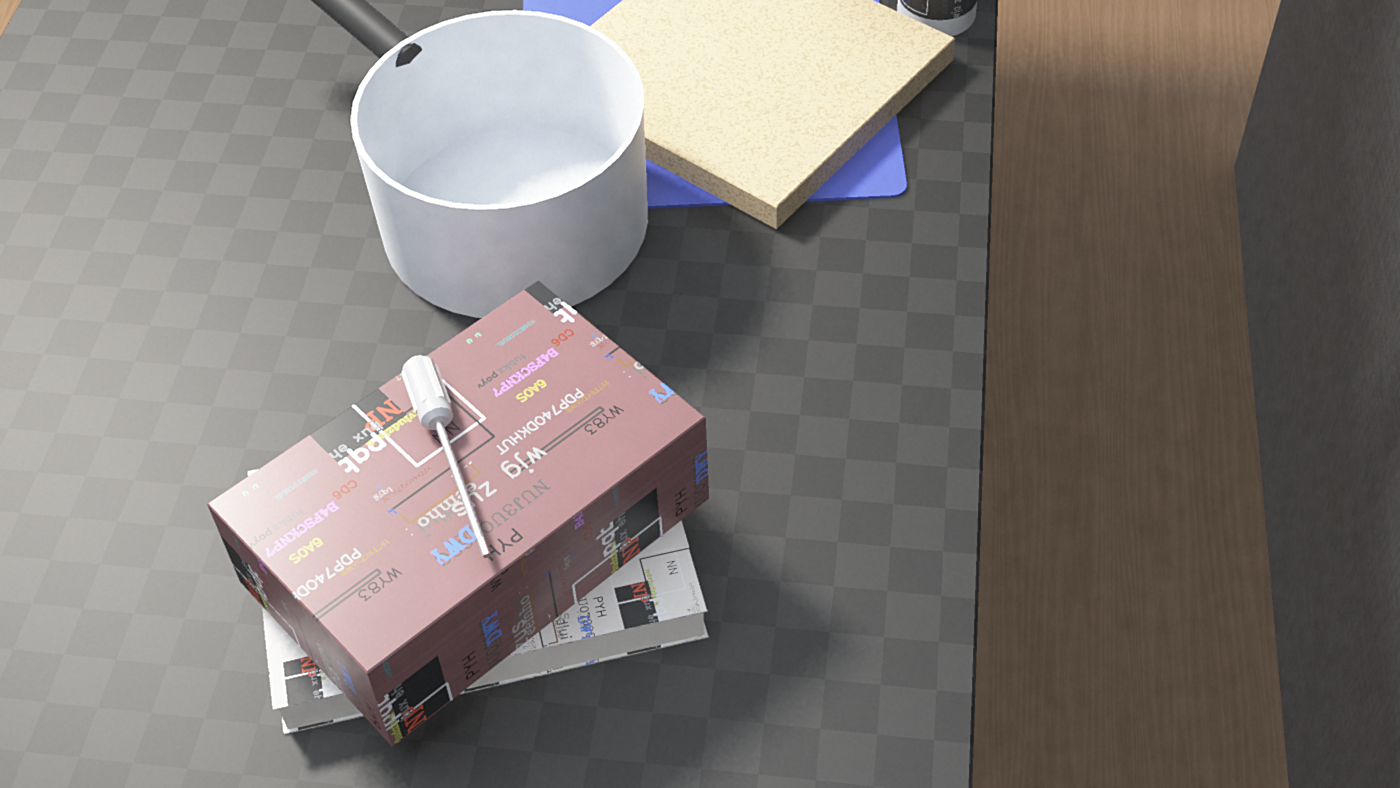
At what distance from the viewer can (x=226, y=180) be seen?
1.139m

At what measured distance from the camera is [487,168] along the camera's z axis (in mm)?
1130

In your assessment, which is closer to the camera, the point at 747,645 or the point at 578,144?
the point at 747,645

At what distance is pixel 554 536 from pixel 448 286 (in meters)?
0.247

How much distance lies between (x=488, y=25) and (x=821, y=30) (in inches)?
9.05

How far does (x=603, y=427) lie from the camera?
88.1 cm

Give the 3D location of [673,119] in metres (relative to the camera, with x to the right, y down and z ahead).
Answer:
(-0.017, -0.175, 1.130)

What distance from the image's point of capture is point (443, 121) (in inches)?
44.42

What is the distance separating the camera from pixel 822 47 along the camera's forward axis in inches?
46.04

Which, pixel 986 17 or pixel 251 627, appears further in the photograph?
pixel 986 17

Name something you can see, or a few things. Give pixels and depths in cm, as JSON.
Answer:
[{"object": "box", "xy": [770, 88], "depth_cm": 114.6}, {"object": "pot", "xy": [500, 145], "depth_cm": 114.3}]

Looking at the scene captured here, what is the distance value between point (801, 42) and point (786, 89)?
4.7cm

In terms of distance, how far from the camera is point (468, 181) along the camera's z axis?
112.3 centimetres

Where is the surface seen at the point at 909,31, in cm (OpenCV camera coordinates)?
(13.9, -24.0, 117.7)

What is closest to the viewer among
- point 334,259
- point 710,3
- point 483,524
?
point 483,524

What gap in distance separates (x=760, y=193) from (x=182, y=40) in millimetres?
437

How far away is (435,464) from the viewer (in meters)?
0.870

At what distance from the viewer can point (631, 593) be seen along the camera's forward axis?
903 mm
